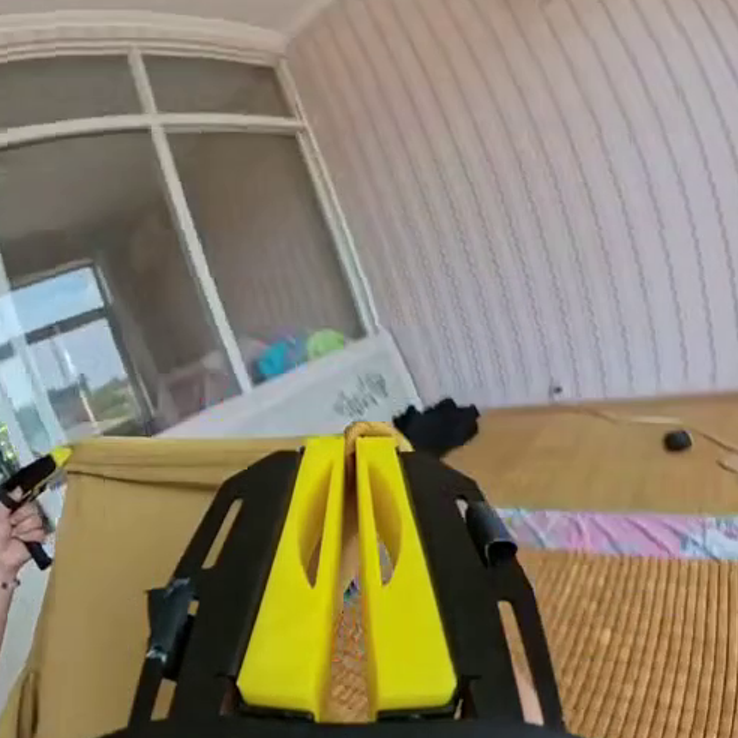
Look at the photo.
**Nearer to camera: pixel column 189, row 365, or pixel column 405, row 272?**
pixel column 189, row 365

**Which one is farther, camera-wise: pixel column 569, row 693 or pixel column 651, row 474?**
pixel column 651, row 474

**From the viewpoint of this shot, is pixel column 344, row 68 under 3.1 m away?**
yep

**camera to pixel column 407, row 419 distance pls
Give it in meters. A rough figure will do. Just the number.**
2.5

**Quick one: depth of pixel column 146, row 362? Give it in meters. A rough figure will do. Just the number.**
1.8

**What is the Euclidean distance between pixel column 405, row 272 and pixel column 146, row 362? Give it in meters. A rough figure will do. Just the number.**
1.6

